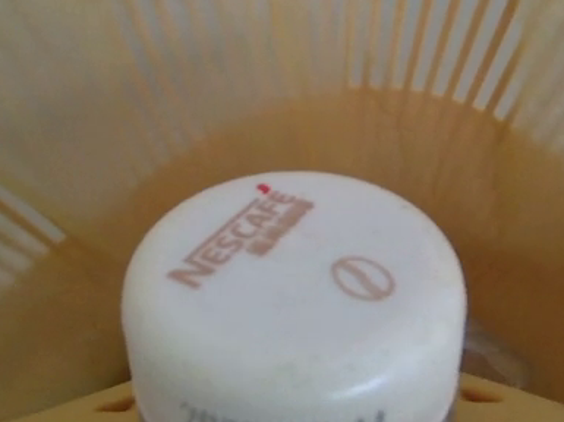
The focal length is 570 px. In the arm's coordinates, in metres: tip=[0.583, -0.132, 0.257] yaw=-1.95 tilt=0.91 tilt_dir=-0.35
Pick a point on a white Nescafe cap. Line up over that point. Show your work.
White Nescafe cap: pixel (293, 314)
Spot straight below the gripper: (295, 395)
Gap right in the image ≈ 0.002 m
Gap up in the image ≈ 0.003 m
Image right, in the arm's axes = (cos(yaw), sin(yaw)) = (cos(-1.95), sin(-1.95)) = (-0.370, -0.929)
Image up, in the arm's axes = (-sin(yaw), cos(yaw)) = (0.929, -0.370)
Move = gap right * image right + gap up * image up = 0.002 * (-0.370, -0.929) + 0.003 * (0.929, -0.370) = (0.002, -0.003) m
Target = tip + move = (0.583, -0.132) + (0.002, -0.003) = (0.585, -0.135) m
Length of the move = sqrt(0.002^2 + (-0.003)^2) = 0.004 m
Lined up before moving (within 0.02 m)? 0.004 < 0.02, so yes
